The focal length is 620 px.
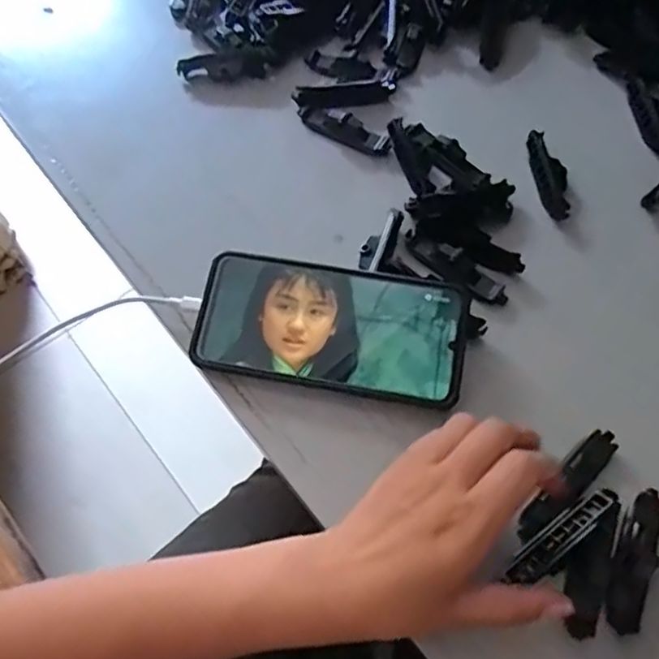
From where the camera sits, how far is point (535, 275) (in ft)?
1.414

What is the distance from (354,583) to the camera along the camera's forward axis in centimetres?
29.1

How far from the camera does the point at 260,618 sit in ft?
0.934

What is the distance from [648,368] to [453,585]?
0.214 meters

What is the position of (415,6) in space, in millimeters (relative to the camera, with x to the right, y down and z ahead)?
(74, -280, 534)

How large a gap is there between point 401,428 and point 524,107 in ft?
0.962

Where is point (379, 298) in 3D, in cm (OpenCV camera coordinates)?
(3.2, -2.0, 39.3)

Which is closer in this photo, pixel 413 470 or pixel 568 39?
pixel 413 470

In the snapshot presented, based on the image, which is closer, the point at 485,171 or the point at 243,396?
the point at 243,396

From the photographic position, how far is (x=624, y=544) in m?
0.347

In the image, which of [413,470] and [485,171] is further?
[485,171]

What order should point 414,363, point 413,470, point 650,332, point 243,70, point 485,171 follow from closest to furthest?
point 413,470, point 414,363, point 650,332, point 485,171, point 243,70

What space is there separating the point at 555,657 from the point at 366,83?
425mm

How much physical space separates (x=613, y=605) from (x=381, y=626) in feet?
0.434

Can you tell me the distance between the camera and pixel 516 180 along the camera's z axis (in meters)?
0.462

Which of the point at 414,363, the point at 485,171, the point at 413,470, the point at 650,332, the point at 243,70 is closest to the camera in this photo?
the point at 413,470

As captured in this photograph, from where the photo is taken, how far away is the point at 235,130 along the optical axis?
50.2cm

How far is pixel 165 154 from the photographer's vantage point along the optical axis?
49.4cm

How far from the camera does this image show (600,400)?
39.3 centimetres

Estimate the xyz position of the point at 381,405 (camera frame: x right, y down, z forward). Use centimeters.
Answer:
(3.3, 4.7, 38.5)

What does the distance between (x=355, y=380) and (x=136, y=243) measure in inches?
8.35

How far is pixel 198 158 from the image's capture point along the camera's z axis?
0.494 metres

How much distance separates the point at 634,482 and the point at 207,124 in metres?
0.405
